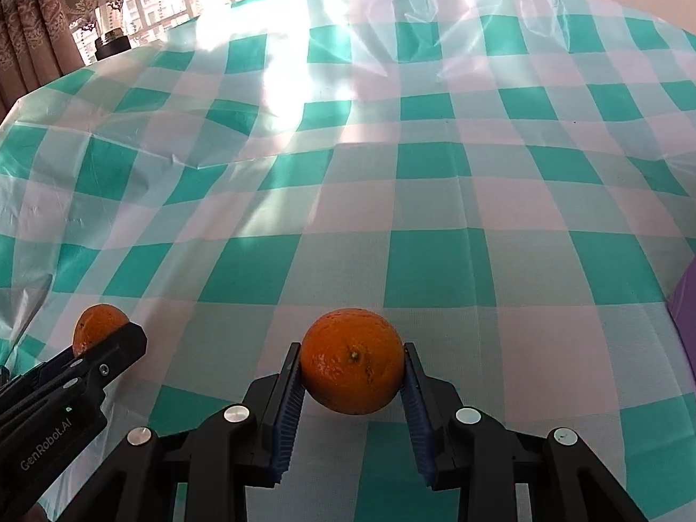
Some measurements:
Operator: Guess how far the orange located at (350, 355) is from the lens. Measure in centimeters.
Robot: Roughly 10.3 cm.
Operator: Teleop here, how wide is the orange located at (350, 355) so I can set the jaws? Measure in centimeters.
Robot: About 3.5 cm.
